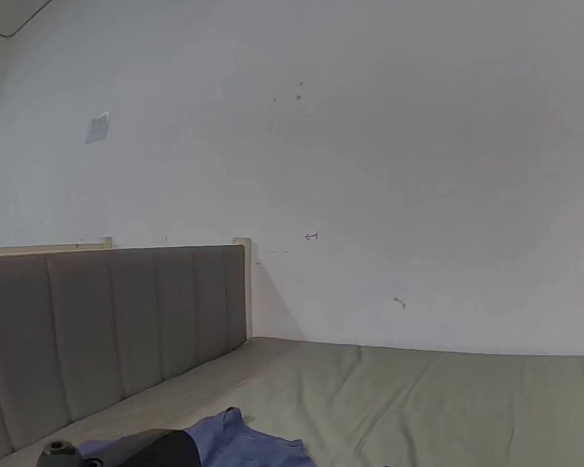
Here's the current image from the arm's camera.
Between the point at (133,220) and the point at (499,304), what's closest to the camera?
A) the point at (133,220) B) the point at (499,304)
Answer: B
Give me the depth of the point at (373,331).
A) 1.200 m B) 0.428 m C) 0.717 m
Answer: A
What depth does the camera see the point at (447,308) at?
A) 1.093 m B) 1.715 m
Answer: A
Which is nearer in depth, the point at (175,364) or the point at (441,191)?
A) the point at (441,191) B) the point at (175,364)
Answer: B
